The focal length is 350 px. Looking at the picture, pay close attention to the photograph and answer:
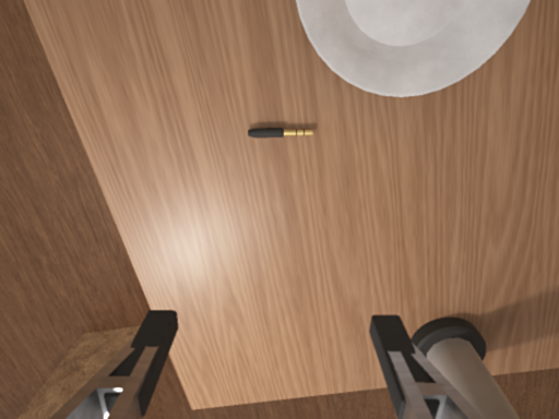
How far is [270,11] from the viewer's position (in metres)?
0.30

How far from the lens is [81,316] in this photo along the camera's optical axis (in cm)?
152.0

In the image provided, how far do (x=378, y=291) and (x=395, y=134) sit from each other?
0.625ft

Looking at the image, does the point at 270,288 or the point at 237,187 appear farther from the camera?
the point at 270,288

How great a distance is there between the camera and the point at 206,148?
1.163 ft

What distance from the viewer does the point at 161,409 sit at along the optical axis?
1.75 m

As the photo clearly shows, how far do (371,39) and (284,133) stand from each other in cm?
11.3

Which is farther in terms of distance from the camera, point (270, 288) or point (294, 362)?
point (294, 362)

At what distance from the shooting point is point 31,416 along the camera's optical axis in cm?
118.4

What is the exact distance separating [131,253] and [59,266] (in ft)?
4.14

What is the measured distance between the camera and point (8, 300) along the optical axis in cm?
149.2

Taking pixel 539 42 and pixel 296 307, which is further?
pixel 296 307

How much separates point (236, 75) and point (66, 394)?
141.4 centimetres

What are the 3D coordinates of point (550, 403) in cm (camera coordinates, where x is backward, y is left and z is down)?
(-167.6, -131.6, 94.0)

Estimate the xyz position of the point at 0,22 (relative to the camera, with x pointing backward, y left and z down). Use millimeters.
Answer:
(-1069, 863, -579)

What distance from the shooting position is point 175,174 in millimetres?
366

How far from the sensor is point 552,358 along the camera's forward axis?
0.46 metres
